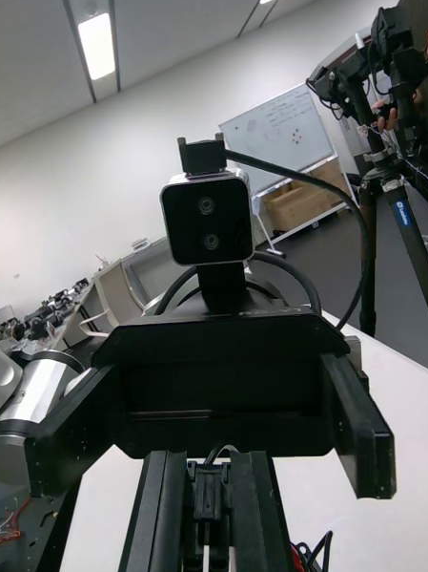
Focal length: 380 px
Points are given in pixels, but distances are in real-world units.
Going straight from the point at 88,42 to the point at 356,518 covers 403.1 cm.
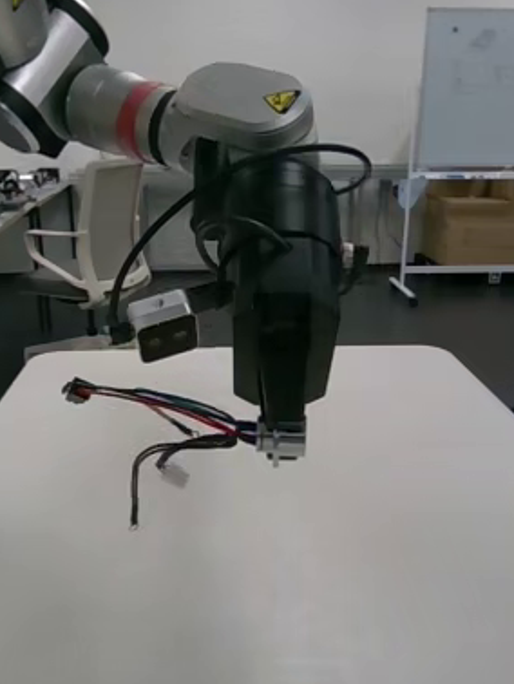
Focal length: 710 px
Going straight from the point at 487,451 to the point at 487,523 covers 17.5 cm.
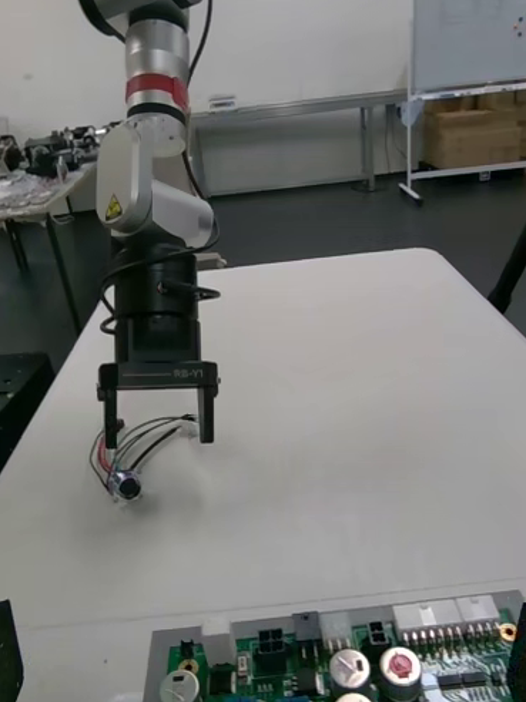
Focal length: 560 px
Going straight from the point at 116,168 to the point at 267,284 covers 59.6 cm.
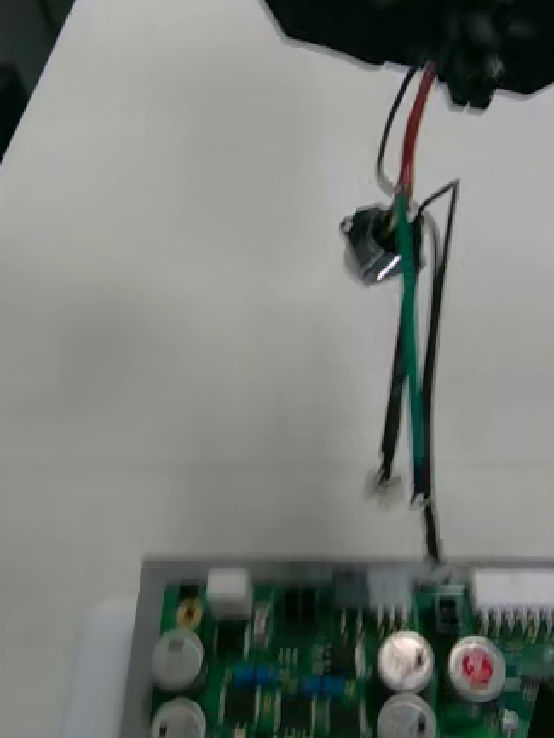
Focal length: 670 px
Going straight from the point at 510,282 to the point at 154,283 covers 29.1 cm.
